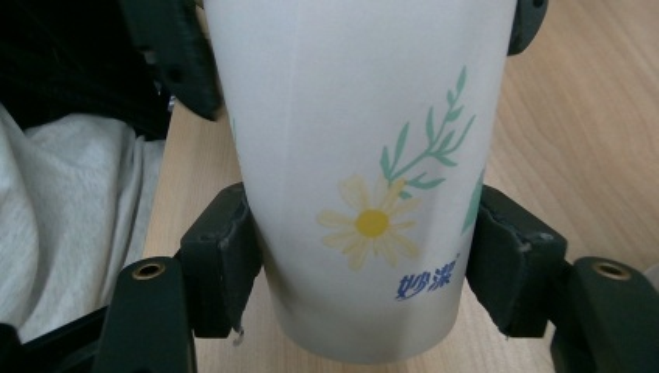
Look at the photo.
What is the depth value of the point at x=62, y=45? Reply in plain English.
The depth of the point at x=62, y=45 is 31.3 cm.

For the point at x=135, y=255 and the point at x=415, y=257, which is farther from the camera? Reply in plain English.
Out of the point at x=135, y=255 and the point at x=415, y=257, the one further from the camera is the point at x=135, y=255.

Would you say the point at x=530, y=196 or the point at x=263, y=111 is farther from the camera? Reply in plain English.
As for the point at x=530, y=196 and the point at x=263, y=111, the farther away is the point at x=530, y=196.

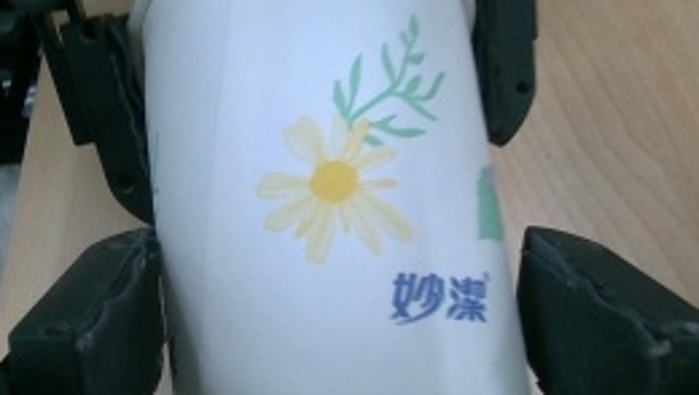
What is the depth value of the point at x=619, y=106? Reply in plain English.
The depth of the point at x=619, y=106 is 24.4 cm.

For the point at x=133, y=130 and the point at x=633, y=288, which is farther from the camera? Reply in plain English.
Out of the point at x=133, y=130 and the point at x=633, y=288, the one further from the camera is the point at x=133, y=130.

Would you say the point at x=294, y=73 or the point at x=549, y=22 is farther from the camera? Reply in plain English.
As for the point at x=294, y=73 and the point at x=549, y=22, the farther away is the point at x=549, y=22.

